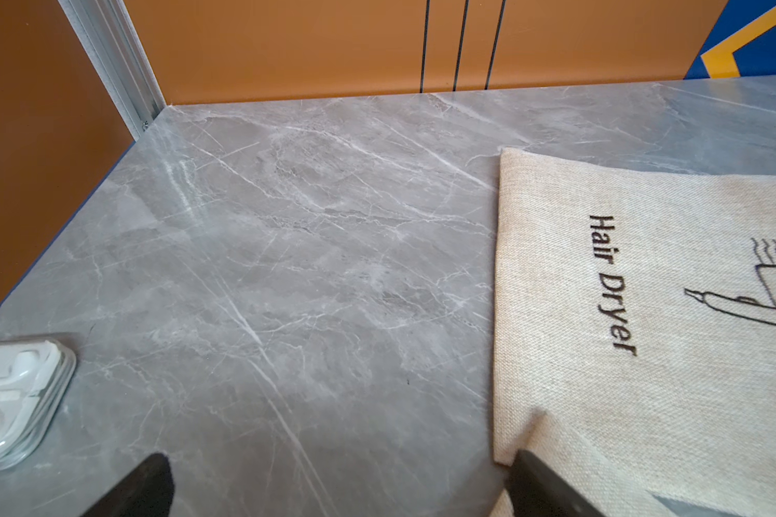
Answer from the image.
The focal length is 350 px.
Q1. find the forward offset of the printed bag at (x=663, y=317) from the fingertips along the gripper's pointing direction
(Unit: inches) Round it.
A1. Roughly 3 inches ahead of the tips.

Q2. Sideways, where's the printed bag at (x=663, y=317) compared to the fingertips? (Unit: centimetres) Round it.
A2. My estimate is 17 centimetres to the right.

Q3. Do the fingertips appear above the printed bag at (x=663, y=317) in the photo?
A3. No.

